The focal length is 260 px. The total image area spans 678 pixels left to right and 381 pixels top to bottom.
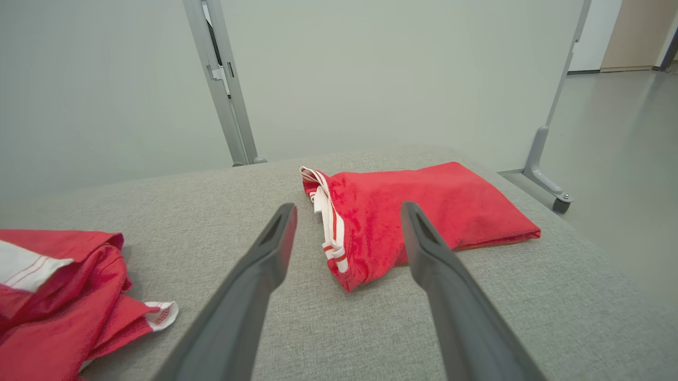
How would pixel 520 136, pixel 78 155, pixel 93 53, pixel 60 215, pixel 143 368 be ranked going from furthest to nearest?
1. pixel 520 136
2. pixel 78 155
3. pixel 93 53
4. pixel 60 215
5. pixel 143 368

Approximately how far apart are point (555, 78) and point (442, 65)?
0.384 meters

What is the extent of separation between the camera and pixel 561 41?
71.6cm

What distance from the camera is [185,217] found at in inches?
12.41

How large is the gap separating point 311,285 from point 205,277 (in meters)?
0.099

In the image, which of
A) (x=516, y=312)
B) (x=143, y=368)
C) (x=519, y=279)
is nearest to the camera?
(x=143, y=368)

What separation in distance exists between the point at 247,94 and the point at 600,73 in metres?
3.974

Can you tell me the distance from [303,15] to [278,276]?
0.697 meters

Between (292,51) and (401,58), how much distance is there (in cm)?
29.1

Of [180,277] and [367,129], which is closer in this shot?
[180,277]

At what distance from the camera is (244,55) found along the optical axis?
25.42 inches

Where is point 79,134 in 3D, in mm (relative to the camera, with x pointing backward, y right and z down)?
(-664, -682, -146)

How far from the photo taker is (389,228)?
0.781ft

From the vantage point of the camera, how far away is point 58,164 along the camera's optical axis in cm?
69.4

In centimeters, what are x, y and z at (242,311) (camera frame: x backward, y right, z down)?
(-6.5, -2.4, 3.1)

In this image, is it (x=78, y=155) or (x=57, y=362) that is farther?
(x=78, y=155)

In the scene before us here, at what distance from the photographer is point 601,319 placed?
0.184 metres

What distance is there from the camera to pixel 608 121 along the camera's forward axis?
5.215ft

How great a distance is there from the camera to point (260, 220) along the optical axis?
0.988ft

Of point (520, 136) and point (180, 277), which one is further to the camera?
point (520, 136)

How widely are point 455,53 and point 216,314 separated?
2.751ft

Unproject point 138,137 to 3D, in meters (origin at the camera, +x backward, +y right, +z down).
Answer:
(-0.694, -0.538, -0.139)

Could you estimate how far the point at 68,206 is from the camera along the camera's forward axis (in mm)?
366
